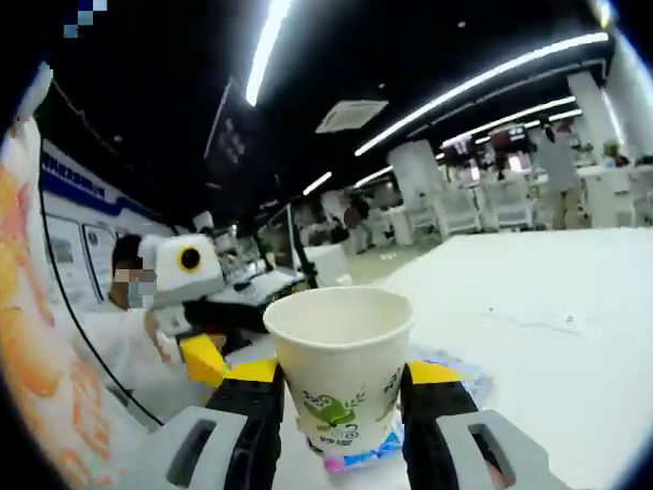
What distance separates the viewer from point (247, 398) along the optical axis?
0.066 meters

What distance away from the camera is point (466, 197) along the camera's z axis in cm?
260.1

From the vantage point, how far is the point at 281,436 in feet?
0.908

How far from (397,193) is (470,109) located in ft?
9.102

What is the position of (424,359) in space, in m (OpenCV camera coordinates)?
(0.173, 0.204, 0.344)

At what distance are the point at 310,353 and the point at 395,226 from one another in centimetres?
436.6

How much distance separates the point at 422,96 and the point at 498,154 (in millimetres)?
1702

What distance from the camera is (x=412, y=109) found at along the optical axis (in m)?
3.443

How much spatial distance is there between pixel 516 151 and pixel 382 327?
344.6cm

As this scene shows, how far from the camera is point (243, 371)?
0.085 metres

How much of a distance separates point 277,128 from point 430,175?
3.577 meters

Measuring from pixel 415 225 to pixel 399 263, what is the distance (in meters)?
0.884

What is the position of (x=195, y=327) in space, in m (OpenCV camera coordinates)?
(-0.103, 0.062, 0.148)

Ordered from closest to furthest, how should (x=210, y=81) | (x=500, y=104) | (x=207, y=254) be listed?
1. (x=207, y=254)
2. (x=210, y=81)
3. (x=500, y=104)

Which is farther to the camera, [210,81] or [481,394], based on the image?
[210,81]

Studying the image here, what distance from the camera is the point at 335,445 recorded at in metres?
0.080

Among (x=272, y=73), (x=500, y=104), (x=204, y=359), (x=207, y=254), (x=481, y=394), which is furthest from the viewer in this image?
(x=500, y=104)

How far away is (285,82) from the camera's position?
2.129 meters

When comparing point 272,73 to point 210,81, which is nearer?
point 210,81

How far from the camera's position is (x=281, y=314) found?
0.351 ft

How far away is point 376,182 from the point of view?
17.084 feet

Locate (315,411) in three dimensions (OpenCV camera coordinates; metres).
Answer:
(-0.006, 0.071, 0.079)
